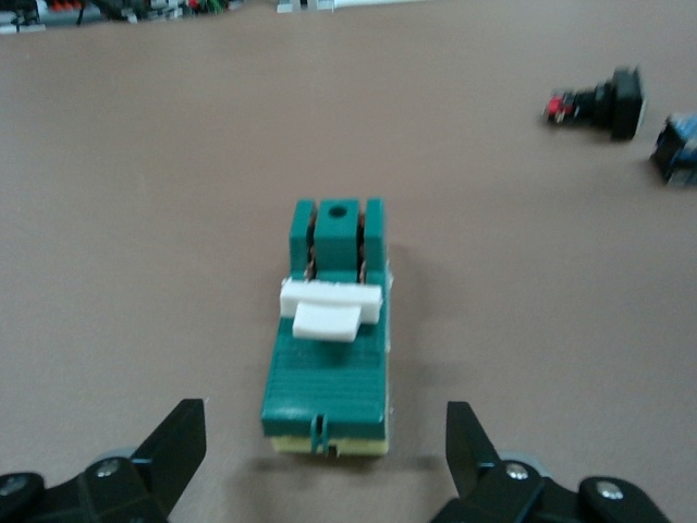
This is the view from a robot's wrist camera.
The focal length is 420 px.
wrist camera: gripper needs up or down to point at the white lever?

up

How much distance separates the camera from the white lever? [inches] Just the number.

6.1

